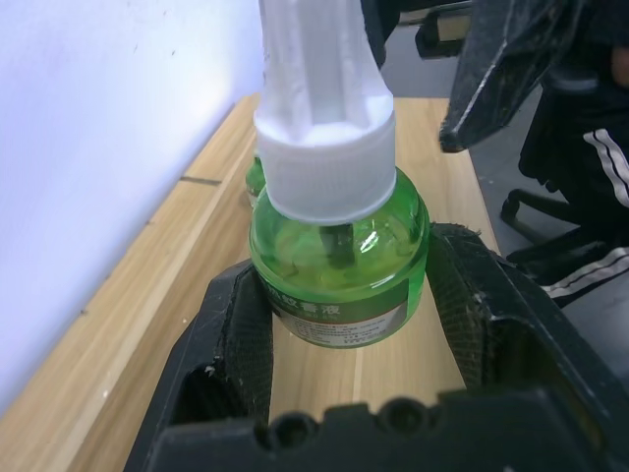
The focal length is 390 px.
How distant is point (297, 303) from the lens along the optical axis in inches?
3.19

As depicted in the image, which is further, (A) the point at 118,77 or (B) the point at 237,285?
(A) the point at 118,77

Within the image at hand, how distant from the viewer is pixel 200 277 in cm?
26.3

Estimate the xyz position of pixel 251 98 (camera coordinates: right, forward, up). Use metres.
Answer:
(-0.088, 0.523, 0.184)

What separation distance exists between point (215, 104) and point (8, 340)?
31.4cm

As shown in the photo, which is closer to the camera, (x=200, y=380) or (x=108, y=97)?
(x=200, y=380)

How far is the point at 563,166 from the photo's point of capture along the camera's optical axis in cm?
79.4

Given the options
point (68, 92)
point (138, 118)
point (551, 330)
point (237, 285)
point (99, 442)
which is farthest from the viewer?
point (138, 118)

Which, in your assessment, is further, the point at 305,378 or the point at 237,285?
the point at 305,378

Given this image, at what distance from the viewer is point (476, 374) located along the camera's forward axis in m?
0.070

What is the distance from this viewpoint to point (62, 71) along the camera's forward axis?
22.9cm

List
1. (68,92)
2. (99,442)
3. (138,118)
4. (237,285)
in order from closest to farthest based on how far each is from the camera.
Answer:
(237,285) < (99,442) < (68,92) < (138,118)

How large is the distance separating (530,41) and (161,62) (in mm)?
324

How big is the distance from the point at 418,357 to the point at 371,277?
165 mm

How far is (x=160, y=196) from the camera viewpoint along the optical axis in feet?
1.156

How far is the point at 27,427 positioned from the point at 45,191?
129mm

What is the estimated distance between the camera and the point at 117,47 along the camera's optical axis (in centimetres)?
27.3

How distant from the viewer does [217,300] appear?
77mm

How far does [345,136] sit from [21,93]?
226mm

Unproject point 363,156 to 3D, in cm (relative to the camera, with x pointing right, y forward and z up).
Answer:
(0.8, 6.3, 1.3)

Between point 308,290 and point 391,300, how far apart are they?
0.018m

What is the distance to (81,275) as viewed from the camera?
26.9 centimetres

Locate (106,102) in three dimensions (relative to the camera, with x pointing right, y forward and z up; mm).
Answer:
(-147, 270, 93)
